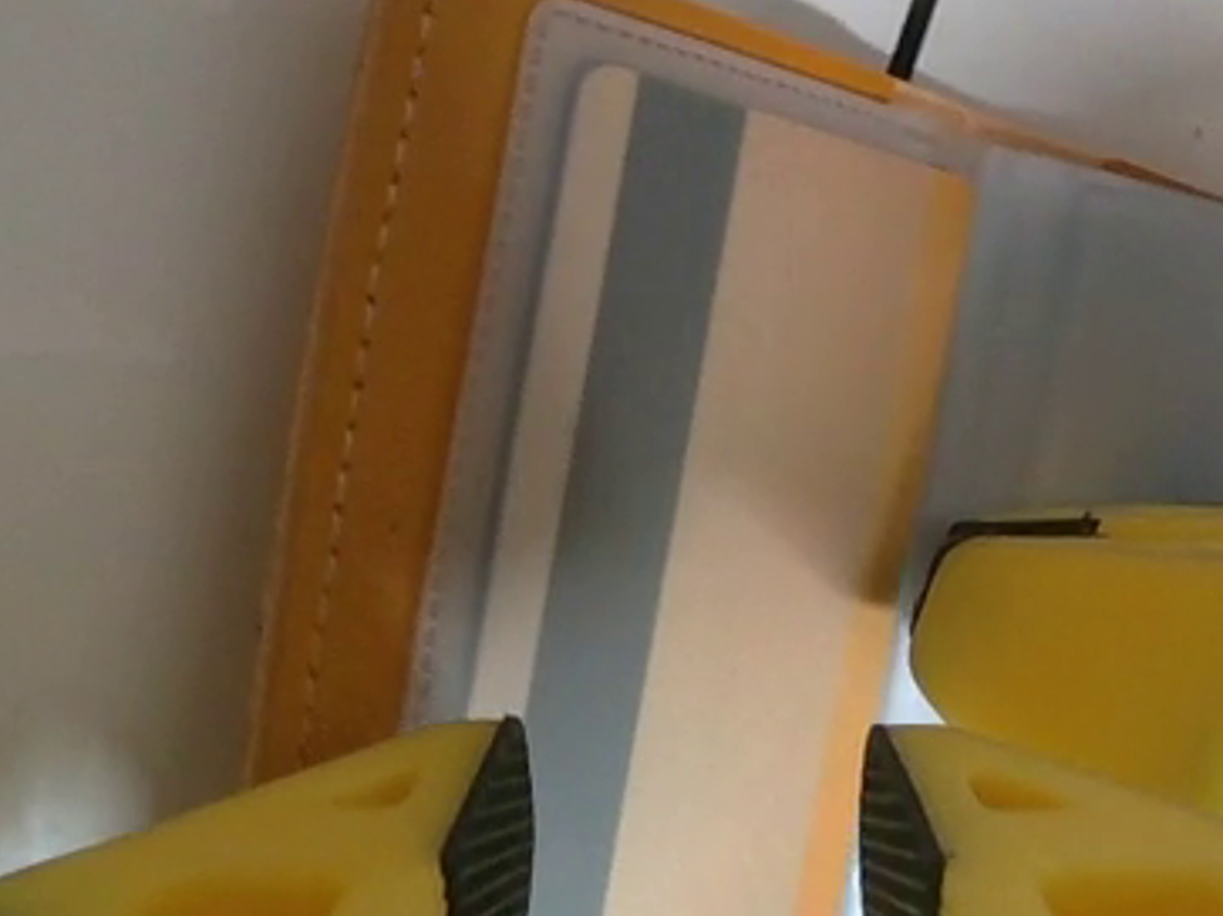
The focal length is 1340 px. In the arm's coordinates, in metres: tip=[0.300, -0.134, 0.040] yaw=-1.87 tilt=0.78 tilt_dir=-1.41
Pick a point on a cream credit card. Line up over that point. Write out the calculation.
Cream credit card: at (736, 463)
Where the gripper would land: (553, 704)
Offset right in the image: about 0.020 m
Offset up in the image: about 0.017 m
Image right, in the arm's axes = (cos(yaw), sin(yaw)) = (cos(-1.87), sin(-1.87)) = (-0.295, -0.956)
Image up, in the arm's axes = (-sin(yaw), cos(yaw)) = (0.956, -0.295)
Move = offset right * image right + offset up * image up = 0.020 * (-0.295, -0.956) + 0.017 * (0.956, -0.295) = (0.010, -0.024) m
Goal = tip + move = (0.300, -0.134) + (0.010, -0.024) = (0.310, -0.158) m
Distance to move = sqrt(0.010^2 + (-0.024)^2) = 0.026 m
Lined up before moving (within 0.02 m)? 0.026 >= 0.02, so no
